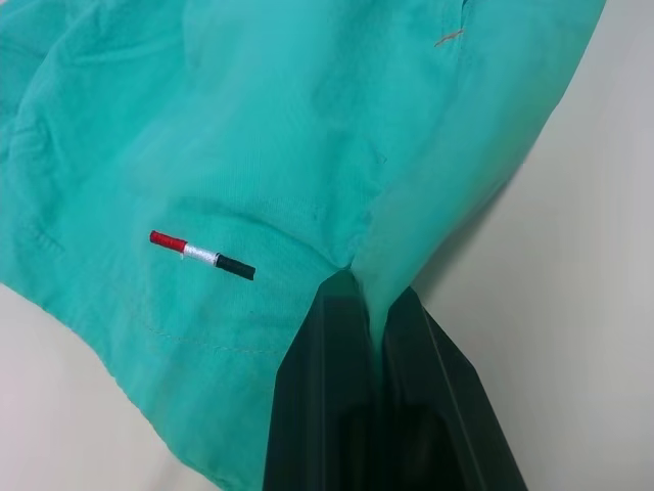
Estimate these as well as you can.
In camera coordinates, the small striped logo near <203, 256> has a depth of 0.108 meters.
The front-to-back separation from the spot at <496, 439> back to the spot at <222, 169> is 0.052 meters.
Of the spot at <62, 301> and the spot at <319, 101>, the shallower in depth is the spot at <319, 101>.
From the lens, the spot at <280, 214> is about 0.102 meters away.
From the lens, the spot at <257, 235> is about 0.104 meters away.
The camera is separated from the spot at <408, 124> by 0.101 meters.
Taking depth into account, the spot at <257, 235> and the small striped logo near <203, 256> are 0.016 meters apart.
Between the spot at <222, 169> and the spot at <62, 301>, the distance is 0.083 meters.
